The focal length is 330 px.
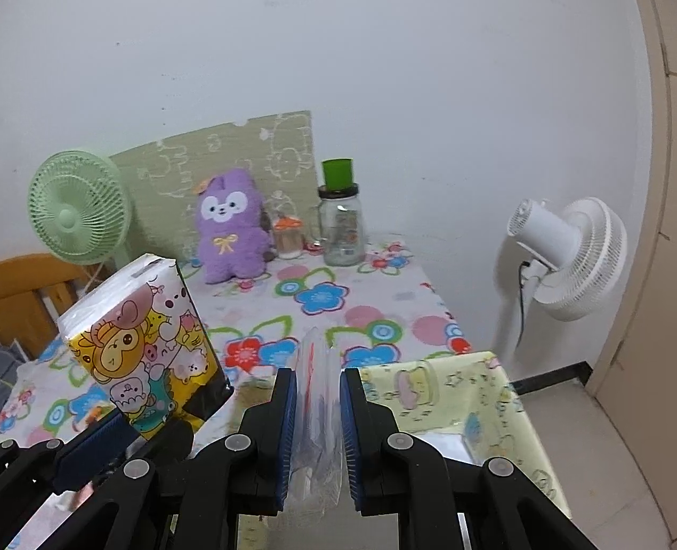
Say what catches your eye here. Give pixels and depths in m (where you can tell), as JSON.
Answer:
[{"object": "white fan", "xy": [570, 256], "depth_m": 0.561}, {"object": "clear zip bag", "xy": [316, 411]}, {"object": "green lid", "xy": [338, 175], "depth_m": 0.523}, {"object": "small orange-lidded jar", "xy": [288, 240], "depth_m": 0.623}, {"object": "pale yellow fabric storage box", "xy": [468, 400], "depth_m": 0.240}]

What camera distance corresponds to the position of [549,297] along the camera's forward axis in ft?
1.971

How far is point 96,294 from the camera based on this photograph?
9.4 cm

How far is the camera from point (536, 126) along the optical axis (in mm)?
625

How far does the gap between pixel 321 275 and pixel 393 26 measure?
0.528 meters

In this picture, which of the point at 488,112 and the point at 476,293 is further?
the point at 476,293

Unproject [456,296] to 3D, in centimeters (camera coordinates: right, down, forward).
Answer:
(30.7, 5.3, 81.8)

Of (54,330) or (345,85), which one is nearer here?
(345,85)

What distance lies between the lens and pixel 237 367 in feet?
1.238

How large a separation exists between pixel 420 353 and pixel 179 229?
57.2 centimetres

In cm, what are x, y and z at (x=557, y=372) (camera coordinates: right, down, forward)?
(89.1, 37.2, 106.5)

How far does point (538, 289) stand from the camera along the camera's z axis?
0.639m

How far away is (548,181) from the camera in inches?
27.15

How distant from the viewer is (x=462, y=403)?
0.241 metres

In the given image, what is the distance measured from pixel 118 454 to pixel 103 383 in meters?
0.048

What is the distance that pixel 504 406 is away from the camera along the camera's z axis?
19.2 cm

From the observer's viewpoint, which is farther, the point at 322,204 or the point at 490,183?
the point at 490,183

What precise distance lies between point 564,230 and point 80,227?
89.8 cm
